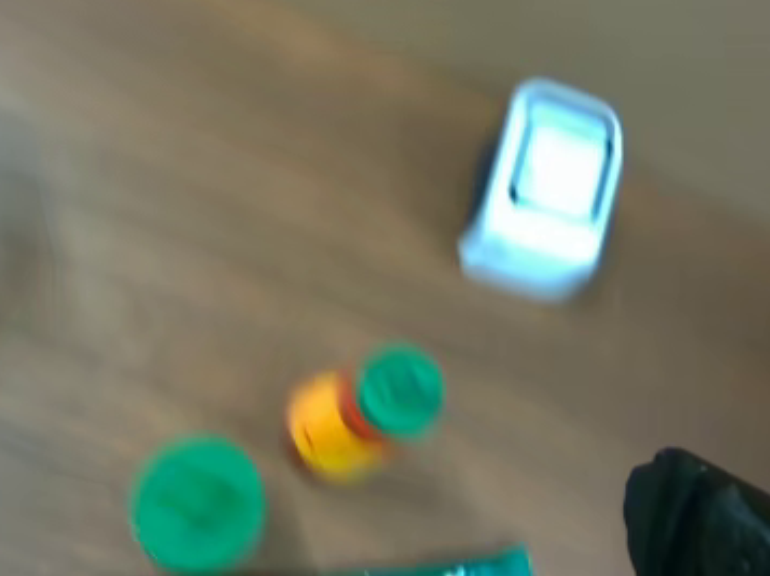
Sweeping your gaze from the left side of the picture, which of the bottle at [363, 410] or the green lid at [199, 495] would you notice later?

the bottle

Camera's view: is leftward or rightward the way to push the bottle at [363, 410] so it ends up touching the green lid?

leftward

